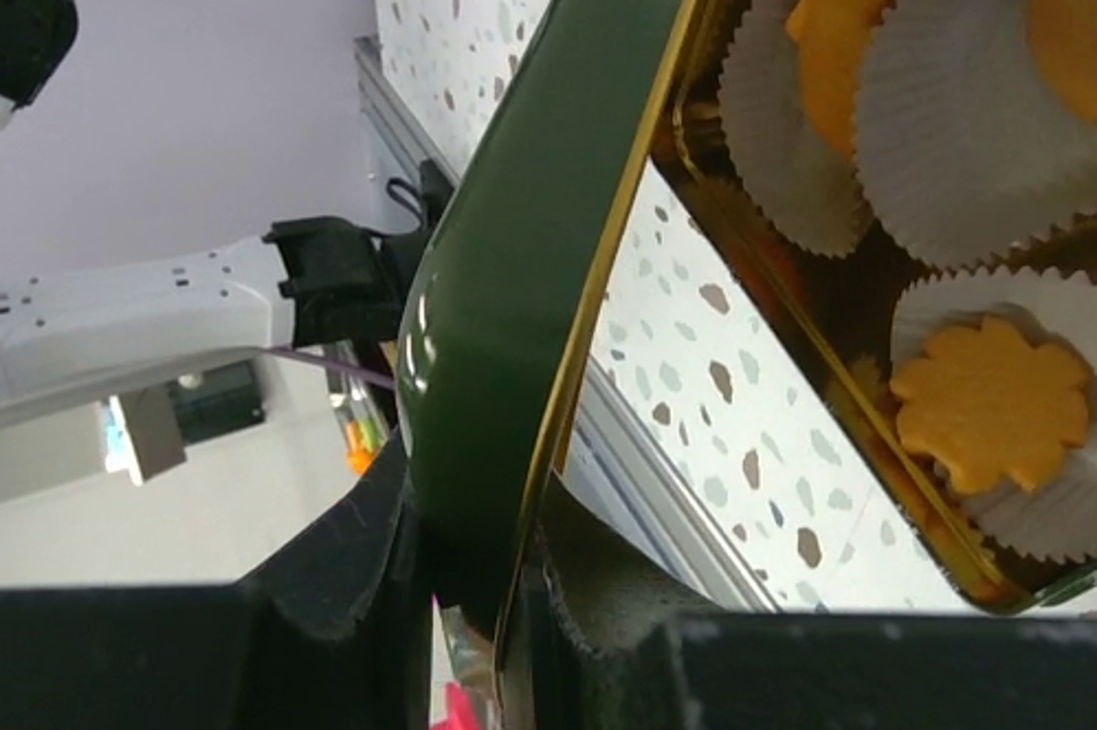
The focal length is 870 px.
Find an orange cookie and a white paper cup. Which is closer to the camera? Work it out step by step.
Orange cookie: at (994, 410), depth ≈ 20.7 cm
White paper cup: at (794, 174), depth ≈ 25.3 cm
Compare the depths: 20.7 < 25.3
Closer: orange cookie
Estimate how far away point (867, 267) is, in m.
0.238
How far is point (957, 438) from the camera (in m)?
0.210
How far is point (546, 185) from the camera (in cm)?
9.7
